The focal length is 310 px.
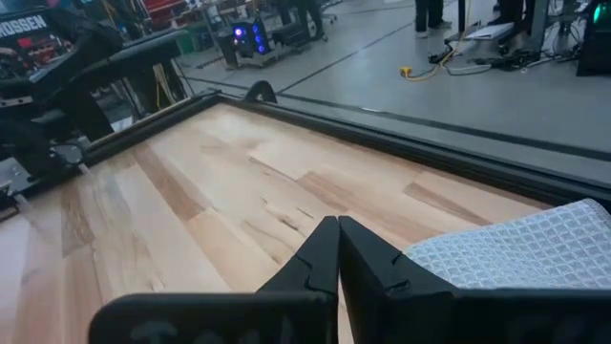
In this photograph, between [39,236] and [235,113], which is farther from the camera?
[235,113]

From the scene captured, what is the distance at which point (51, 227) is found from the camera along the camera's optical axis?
17.48 inches

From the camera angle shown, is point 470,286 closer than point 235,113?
Yes

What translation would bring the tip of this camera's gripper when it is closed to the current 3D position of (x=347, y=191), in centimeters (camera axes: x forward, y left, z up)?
(22.0, -3.3, -0.1)

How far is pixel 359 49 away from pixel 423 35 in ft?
2.592

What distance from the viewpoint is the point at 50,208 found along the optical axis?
50.1 cm

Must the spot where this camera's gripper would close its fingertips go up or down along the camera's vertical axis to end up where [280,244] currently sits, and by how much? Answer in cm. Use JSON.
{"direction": "down", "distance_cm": 4.8}

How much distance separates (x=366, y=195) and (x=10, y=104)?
0.567 meters

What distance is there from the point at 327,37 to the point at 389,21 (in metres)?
0.976

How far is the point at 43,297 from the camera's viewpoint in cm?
32.1

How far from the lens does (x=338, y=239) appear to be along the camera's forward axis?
3.32 inches

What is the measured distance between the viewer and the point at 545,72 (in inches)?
87.44

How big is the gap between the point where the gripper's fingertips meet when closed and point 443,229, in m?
0.179

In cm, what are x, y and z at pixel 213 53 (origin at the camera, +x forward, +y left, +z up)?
(541.0, 162.6, 209.4)

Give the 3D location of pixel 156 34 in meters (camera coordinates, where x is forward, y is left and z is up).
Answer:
(1.097, 0.536, 0.495)

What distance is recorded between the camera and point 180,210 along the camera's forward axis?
38.7 cm

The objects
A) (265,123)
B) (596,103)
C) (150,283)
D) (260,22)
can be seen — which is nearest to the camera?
(150,283)

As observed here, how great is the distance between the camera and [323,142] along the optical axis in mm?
433

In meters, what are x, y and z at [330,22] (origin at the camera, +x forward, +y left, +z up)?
(5.275, -0.426, 2.582)

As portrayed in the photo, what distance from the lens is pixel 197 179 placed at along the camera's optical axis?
44.5cm

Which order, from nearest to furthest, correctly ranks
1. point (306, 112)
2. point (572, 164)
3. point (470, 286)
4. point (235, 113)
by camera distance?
point (470, 286) < point (306, 112) < point (235, 113) < point (572, 164)

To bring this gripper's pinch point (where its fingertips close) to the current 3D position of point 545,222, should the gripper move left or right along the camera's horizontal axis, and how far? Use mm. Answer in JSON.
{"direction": "right", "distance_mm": 159}

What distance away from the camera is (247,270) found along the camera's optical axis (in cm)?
27.5

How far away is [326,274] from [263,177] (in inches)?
13.46

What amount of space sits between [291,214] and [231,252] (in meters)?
0.071

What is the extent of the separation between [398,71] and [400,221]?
3.111 meters

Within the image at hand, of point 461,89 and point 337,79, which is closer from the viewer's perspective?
point 461,89
